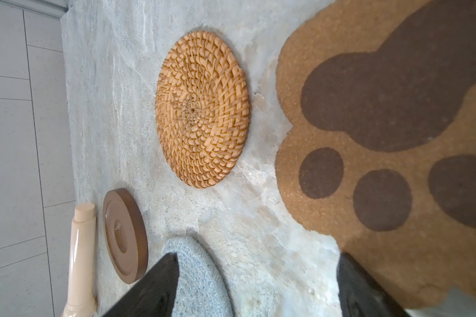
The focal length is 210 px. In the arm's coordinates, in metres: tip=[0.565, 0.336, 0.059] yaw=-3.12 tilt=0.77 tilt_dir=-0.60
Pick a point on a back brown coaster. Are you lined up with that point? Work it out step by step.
Back brown coaster: at (416, 73)
Where the gripper would land, going straight down: (285, 238)
Offset right in the image ≈ 0.059 m
Offset up in the image ≈ 0.077 m
Image right, in the arm's axes = (cos(yaw), sin(yaw)) = (cos(-3.12), sin(-3.12)) = (-1.000, -0.022)
Image up, in the arm's axes = (-sin(yaw), cos(yaw)) = (0.022, -1.000)
Move = offset right * image right + offset up * image up = 0.059 * (-1.000, -0.022) + 0.077 * (0.022, -1.000) = (-0.057, -0.078) m
Goal = tip + move = (0.565, 0.336) + (-0.057, -0.078) = (0.508, 0.258) m
Distance to move = sqrt((-0.057)^2 + (-0.078)^2) = 0.097 m
Lined up (within 0.02 m)? 0.097 >= 0.02, so no
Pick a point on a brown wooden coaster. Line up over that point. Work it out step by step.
Brown wooden coaster: at (201, 94)
Where the gripper would land, going straight down: (285, 238)
Offset right in the image ≈ -0.063 m
Offset up in the image ≈ 0.084 m
Image right, in the arm's axes = (cos(yaw), sin(yaw)) = (cos(-3.12), sin(-3.12)) = (-1.000, -0.022)
Image up, in the arm's axes = (-sin(yaw), cos(yaw)) = (0.022, -1.000)
Move = offset right * image right + offset up * image up = -0.063 * (-1.000, -0.022) + 0.084 * (0.022, -1.000) = (0.065, -0.083) m
Goal = tip + move = (0.565, 0.336) + (0.065, -0.083) = (0.630, 0.253) m
Distance to move = sqrt(0.065^2 + (-0.083)^2) = 0.105 m
Lined up to begin with (within 0.02 m)? 0.105 >= 0.02, so no
